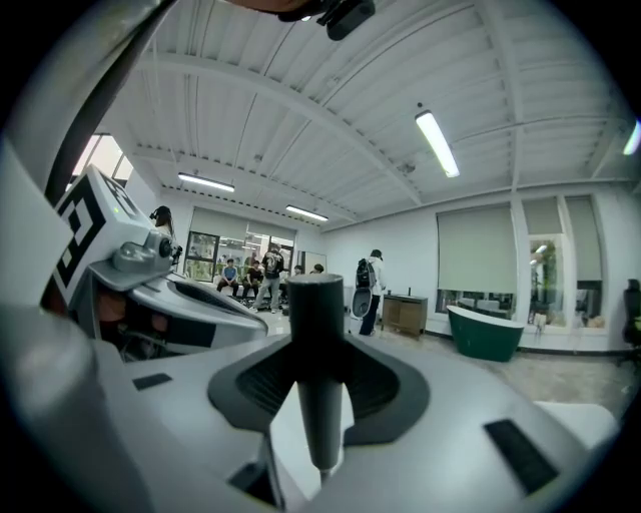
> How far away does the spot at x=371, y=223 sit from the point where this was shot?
Roughly 4.14 m from the viewpoint.
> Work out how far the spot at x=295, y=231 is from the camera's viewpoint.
It's about 5.20 m away.
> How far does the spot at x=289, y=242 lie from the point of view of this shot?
The camera is 5.11 m from the spot at x=289, y=242.
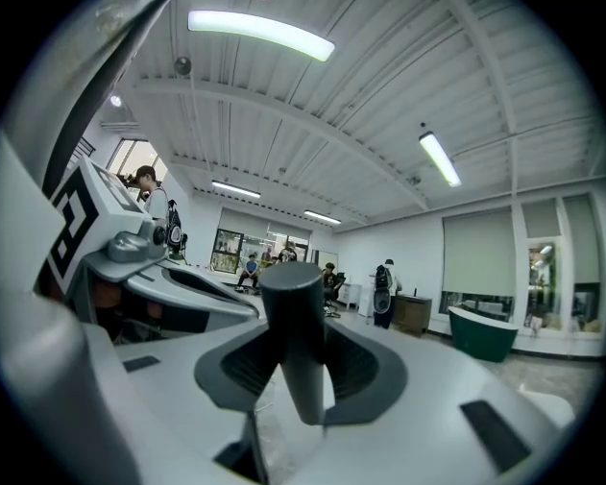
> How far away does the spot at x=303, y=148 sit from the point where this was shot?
Roughly 2.10 m from the viewpoint.
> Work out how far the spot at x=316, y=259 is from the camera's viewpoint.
It's about 5.02 m away.
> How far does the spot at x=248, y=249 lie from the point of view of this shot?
The camera is 4.72 m from the spot at x=248, y=249.
